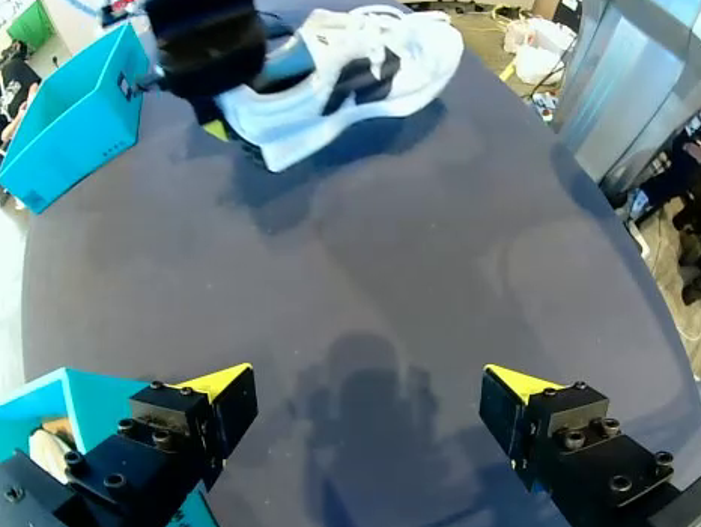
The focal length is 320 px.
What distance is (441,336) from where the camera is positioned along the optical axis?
0.30 metres

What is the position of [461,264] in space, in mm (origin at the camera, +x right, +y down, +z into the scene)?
(120, 1, 332)

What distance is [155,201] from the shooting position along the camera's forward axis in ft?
1.27

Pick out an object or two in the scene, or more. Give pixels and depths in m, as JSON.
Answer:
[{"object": "shoe", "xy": [358, 70], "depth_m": 0.258}]

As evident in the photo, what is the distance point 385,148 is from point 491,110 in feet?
0.64

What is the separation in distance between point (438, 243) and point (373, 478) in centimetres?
25.7

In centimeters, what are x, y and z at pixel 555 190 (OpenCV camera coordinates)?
(28.0, -9.8, 36.2)

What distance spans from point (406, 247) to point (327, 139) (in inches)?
5.67

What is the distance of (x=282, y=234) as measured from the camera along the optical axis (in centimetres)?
35.6

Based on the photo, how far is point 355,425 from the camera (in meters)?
0.28

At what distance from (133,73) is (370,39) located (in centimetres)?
54.9

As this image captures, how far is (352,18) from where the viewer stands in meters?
0.24

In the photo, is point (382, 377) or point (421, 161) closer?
point (382, 377)

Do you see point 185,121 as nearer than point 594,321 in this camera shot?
No

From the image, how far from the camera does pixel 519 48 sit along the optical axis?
153.7 centimetres

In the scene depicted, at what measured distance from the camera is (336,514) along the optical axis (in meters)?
0.24

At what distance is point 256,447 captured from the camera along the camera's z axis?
10.64 inches

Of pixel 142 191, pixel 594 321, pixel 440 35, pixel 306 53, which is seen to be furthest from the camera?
pixel 142 191
